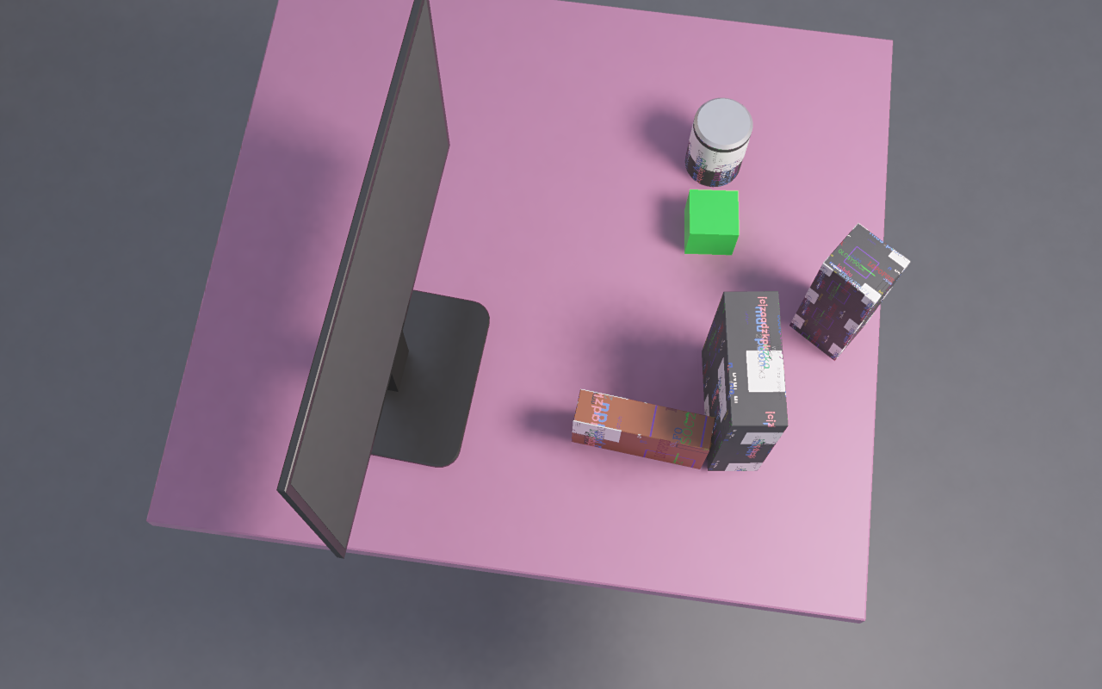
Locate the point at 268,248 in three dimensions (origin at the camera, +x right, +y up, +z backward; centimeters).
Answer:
(-36.7, 12.5, -157.3)

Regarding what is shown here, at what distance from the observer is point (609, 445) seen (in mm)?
1465

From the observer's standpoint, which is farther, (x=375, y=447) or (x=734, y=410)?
(x=375, y=447)

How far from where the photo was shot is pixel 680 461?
146.0 cm

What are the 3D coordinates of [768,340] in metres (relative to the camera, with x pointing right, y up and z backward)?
(0.237, 0.004, -1.321)

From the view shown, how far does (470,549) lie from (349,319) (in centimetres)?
43.0

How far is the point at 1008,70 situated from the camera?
2.602 metres

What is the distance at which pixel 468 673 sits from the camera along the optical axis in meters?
2.167

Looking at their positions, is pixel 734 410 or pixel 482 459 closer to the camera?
pixel 734 410

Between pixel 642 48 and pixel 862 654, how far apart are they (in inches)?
46.22

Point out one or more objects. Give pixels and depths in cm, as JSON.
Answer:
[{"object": "monitor", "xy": [377, 316], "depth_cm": 124.0}, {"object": "cube", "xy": [711, 222], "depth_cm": 152.2}]

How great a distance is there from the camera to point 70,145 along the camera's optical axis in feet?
8.286

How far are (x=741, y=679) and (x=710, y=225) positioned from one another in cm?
99.8

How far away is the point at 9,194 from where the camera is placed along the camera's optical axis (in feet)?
8.156

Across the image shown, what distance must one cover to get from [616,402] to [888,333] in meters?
1.152

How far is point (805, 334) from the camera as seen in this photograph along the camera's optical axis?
60.09 inches

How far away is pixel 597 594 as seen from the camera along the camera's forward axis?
221.6 cm

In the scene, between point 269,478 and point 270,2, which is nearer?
point 269,478
